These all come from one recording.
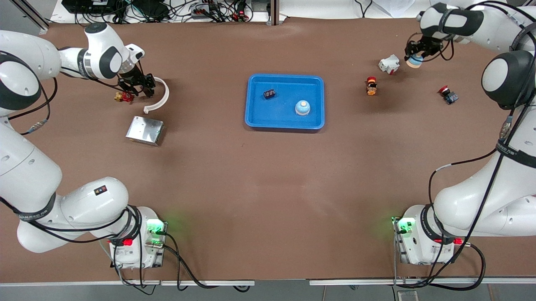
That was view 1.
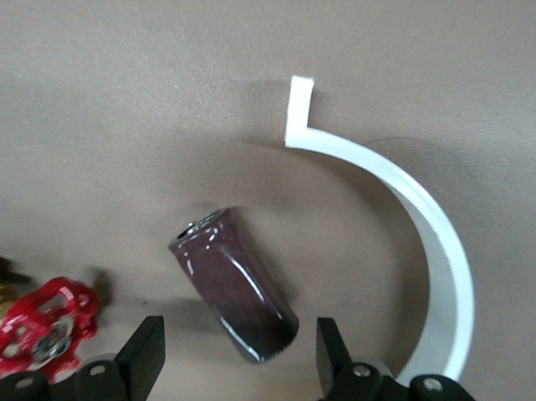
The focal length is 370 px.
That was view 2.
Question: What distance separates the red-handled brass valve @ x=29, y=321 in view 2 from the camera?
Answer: 0.13 meters

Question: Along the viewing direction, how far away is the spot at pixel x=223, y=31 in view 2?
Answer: 0.15 meters

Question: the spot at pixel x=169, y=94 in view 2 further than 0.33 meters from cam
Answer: no

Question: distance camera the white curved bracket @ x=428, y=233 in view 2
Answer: 0.15 meters

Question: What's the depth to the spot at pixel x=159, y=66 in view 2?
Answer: 0.15 meters

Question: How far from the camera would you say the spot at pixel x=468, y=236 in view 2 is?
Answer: 0.17 meters

